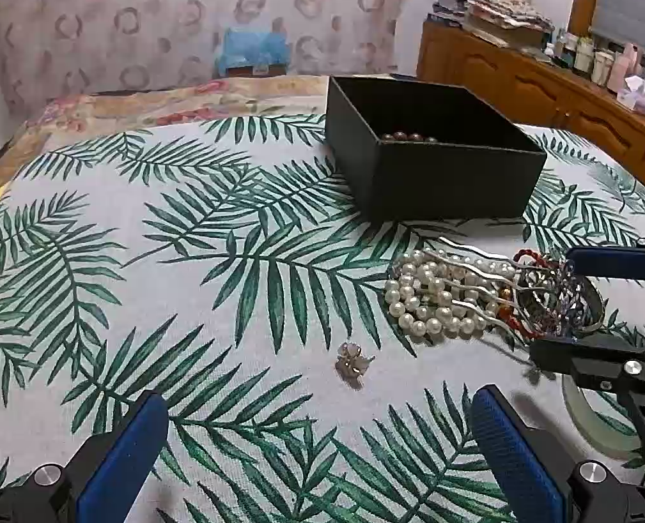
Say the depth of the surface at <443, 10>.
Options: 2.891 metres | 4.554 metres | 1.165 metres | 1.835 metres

1.835 metres

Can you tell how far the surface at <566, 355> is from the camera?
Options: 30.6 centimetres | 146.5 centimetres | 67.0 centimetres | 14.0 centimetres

14.0 centimetres

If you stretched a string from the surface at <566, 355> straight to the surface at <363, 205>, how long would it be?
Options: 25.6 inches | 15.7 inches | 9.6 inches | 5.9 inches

5.9 inches

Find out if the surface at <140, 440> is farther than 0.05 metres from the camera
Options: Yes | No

Yes

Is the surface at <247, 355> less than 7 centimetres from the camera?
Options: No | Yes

No

